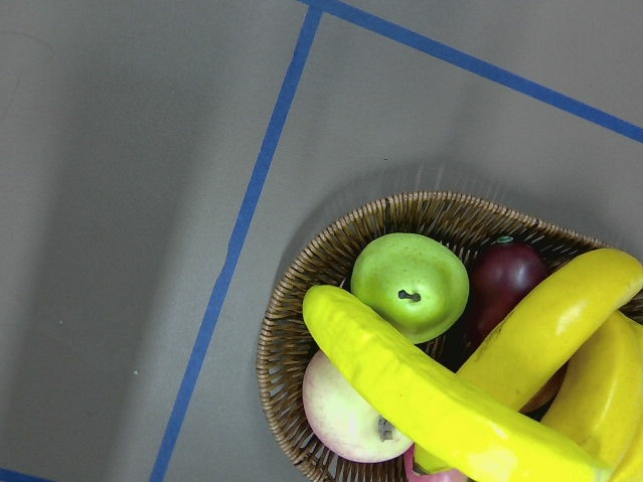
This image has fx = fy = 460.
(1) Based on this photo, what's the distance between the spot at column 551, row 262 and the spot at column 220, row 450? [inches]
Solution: 11.1 inches.
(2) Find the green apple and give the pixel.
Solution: column 411, row 286
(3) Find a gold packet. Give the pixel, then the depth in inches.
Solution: No gold packet in this image.
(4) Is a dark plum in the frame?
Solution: Yep.
